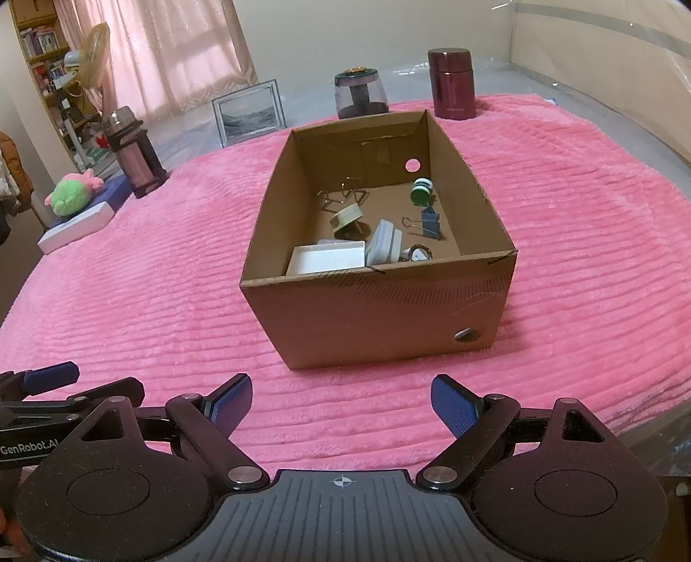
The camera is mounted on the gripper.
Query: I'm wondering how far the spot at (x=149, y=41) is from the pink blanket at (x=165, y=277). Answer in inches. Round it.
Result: It's about 87 inches.
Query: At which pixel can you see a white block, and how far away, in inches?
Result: (x=384, y=241), 14 inches
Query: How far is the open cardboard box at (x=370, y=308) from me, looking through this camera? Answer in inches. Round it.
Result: 10 inches from the camera.
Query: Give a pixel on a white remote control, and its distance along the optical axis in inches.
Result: There isn't a white remote control in this view.
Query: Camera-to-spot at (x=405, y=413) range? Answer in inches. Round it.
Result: The spot at (x=405, y=413) sits about 11 inches away.
